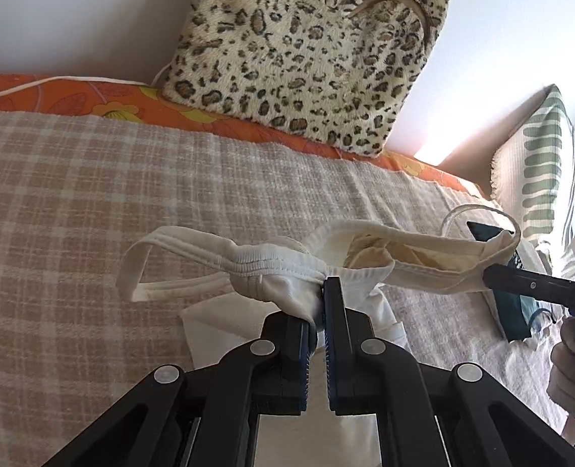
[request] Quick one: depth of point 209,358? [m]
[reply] 0.20 m
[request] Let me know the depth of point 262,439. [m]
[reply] 0.18 m
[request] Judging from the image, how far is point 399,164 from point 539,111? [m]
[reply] 0.58 m
